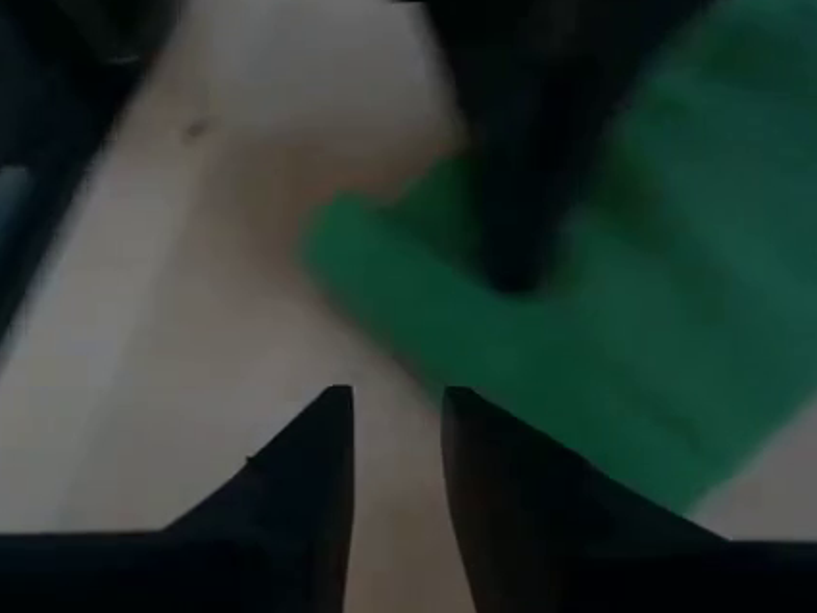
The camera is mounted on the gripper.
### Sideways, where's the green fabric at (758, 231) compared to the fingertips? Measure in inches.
right 3.5 in

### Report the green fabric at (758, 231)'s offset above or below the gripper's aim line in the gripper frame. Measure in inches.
up 0.8 in

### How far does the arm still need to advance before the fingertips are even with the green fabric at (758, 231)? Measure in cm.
around 5.0 cm

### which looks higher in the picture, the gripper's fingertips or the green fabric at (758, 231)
the green fabric at (758, 231)

